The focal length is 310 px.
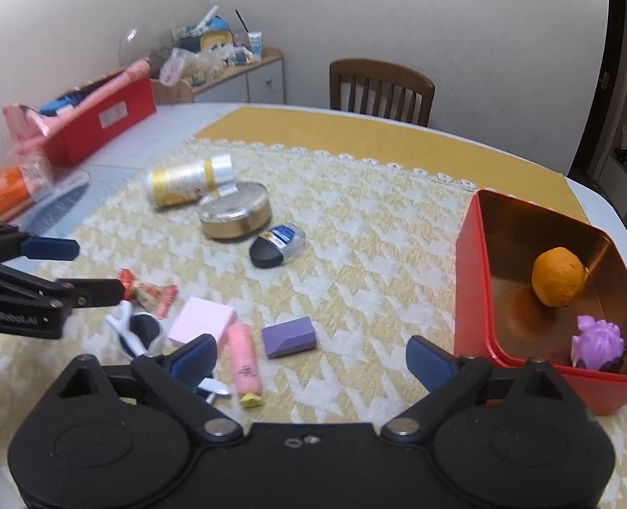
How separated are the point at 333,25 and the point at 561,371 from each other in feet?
4.134

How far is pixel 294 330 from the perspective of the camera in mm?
209

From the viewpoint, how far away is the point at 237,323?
218 millimetres

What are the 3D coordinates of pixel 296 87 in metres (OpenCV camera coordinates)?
(-0.072, -0.715, 1.186)

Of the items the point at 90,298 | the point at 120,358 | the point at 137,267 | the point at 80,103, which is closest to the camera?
the point at 90,298

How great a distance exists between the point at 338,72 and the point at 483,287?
1135mm

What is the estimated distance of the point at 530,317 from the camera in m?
0.225

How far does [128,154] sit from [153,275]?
358mm

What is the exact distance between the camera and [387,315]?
0.779ft

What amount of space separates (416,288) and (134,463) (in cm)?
25.0

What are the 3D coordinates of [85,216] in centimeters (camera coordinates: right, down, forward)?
(-32.4, -5.8, 35.2)

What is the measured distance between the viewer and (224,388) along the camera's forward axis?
0.186 meters

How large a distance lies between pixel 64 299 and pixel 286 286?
6.83 inches

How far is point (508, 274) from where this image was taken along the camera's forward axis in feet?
0.849

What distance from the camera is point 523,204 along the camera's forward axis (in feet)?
0.826

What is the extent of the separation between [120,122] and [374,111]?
894mm

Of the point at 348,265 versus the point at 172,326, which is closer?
the point at 172,326

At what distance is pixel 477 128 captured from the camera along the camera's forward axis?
3.408ft

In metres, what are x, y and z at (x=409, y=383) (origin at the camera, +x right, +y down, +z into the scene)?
(0.067, 0.090, 0.196)

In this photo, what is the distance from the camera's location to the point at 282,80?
3.788 feet

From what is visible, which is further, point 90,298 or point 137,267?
point 137,267

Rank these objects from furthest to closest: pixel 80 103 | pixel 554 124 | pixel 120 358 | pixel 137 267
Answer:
pixel 554 124
pixel 80 103
pixel 137 267
pixel 120 358

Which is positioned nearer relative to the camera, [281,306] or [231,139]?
[281,306]
